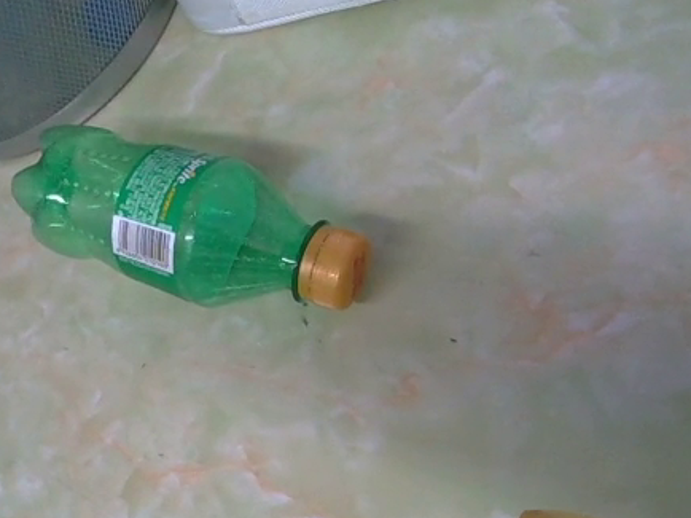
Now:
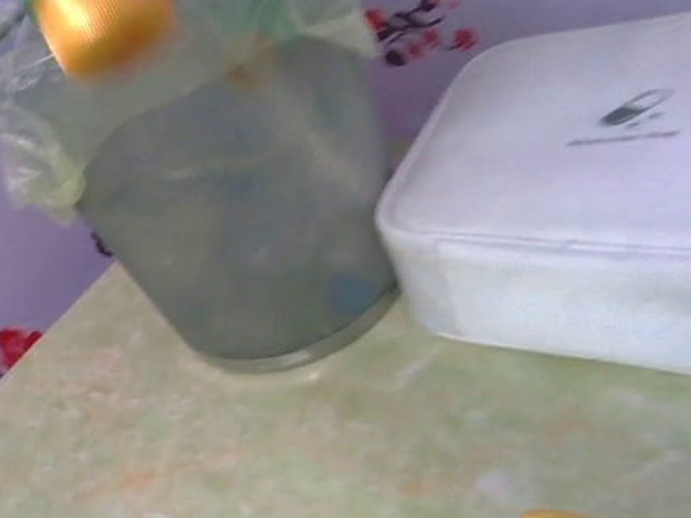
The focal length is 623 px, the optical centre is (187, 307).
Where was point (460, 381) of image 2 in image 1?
[256, 78]
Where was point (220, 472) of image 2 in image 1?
[15, 276]
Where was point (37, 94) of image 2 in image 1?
out of view
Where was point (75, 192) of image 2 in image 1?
out of view
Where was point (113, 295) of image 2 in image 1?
out of view
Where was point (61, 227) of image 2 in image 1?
out of view
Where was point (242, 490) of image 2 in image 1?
[41, 287]
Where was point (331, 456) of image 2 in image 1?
hidden
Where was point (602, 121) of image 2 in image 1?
out of view
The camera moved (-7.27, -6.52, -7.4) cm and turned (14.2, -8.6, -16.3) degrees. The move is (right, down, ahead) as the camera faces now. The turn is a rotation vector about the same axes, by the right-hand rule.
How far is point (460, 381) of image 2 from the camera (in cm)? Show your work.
Match in image 1: (256, 78)
Lens distortion: small
Corrected for the turn = (256, 78) rotated by (-14.2, 8.6, 16.3) degrees = (385, 276)
Shift in y = 276 - 381 = -105 px
Pixels from centre = 276 - 307 = -31 px
Depth = (focal length × move down - pixels from centre × move ahead) / shift = (623 × (-6.52) - (-31) × (-7.4)) / (-105) = (-4061.96 - 229.4) / (-105) = -4291.36 / (-105) = 40.9 cm
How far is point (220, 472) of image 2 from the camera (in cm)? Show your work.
Match in image 1: (15, 276)
Lens distortion: small
Corrected for the turn = (15, 276) rotated by (-14.2, 8.6, 16.3) degrees = (104, 395)
Shift in x = 104 - 220 = -116 px
Pixels from centre = 104 - 187 = -83 px
Depth = (focal length × move right - pixels from centre × move ahead) / shift = (623 × (-7.27) - (-83) × (-7.4)) / (-116) = (-4529.21 - 614.2) / (-116) = -5143.41 / (-116) = 44.3 cm
